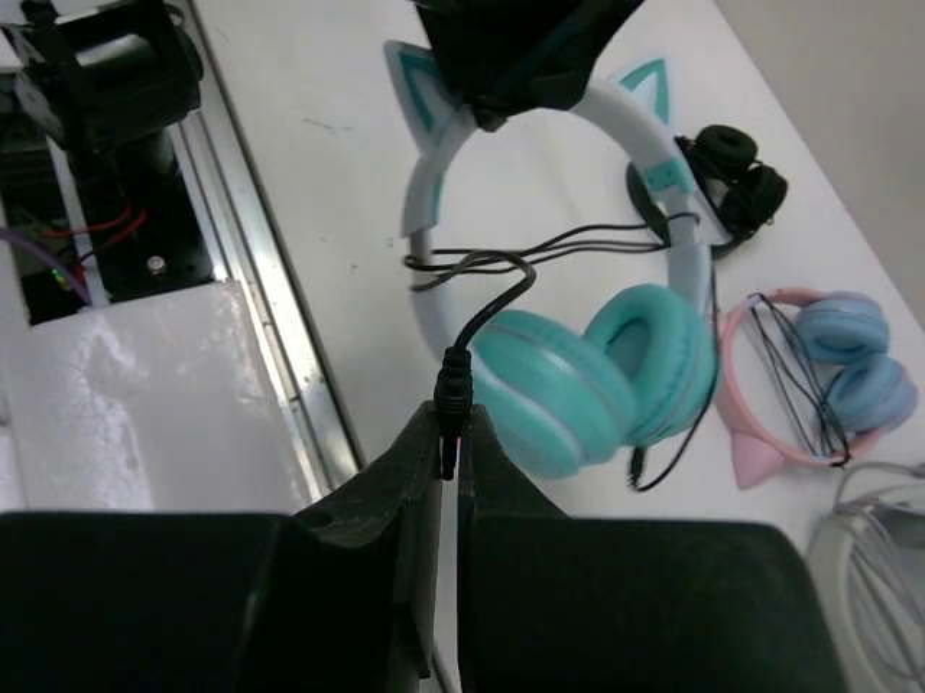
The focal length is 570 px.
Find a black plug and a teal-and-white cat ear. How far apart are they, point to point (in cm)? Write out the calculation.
Black plug: pixel (454, 396), depth: about 13.3 cm
Teal-and-white cat ear: pixel (428, 107), depth: about 22.7 cm
Offset in the image plane: about 10.8 cm
Depth offset = 22.7 - 13.3 = 9.4 cm
Straight-line distance = sqrt(offset in the image plane^2 + depth offset^2) = sqrt(10.8^2 + 9.4^2) = 14.3 cm
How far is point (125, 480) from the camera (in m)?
0.343
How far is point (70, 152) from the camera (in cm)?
36.7
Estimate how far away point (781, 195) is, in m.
0.583
